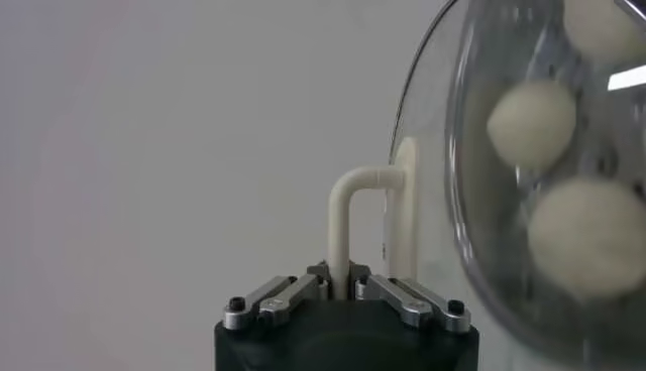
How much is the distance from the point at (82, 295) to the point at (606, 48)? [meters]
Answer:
0.748 m.
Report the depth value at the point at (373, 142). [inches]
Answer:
22.2 in.
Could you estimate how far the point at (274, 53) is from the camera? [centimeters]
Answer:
53.4 cm.
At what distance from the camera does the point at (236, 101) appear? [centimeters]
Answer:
54.4 cm.
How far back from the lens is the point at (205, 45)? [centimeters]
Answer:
53.1 cm.
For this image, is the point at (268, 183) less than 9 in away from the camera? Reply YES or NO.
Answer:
NO.
